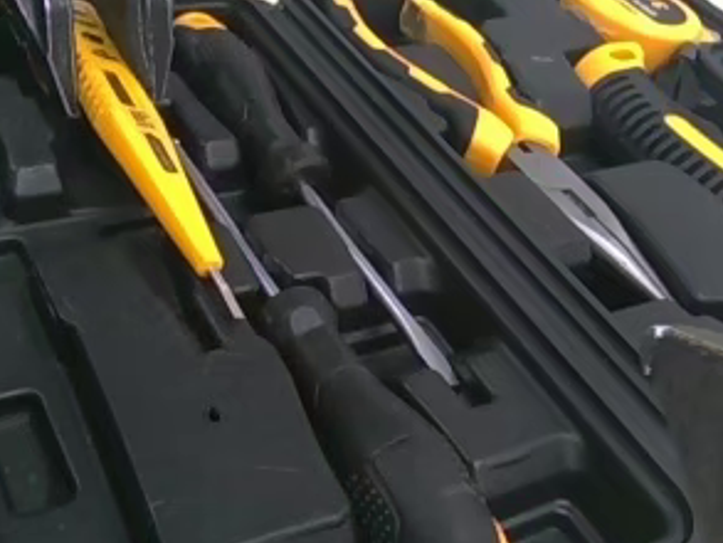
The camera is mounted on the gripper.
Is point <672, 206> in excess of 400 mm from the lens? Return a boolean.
False
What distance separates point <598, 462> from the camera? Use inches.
Maybe 8.5 in.
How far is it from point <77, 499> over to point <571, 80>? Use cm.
About 22.5 cm, straight-line.
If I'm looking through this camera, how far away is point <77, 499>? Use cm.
Somewhere near 18.3 cm.
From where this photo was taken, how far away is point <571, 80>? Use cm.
About 33.6 cm.
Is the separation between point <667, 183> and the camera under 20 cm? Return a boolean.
False
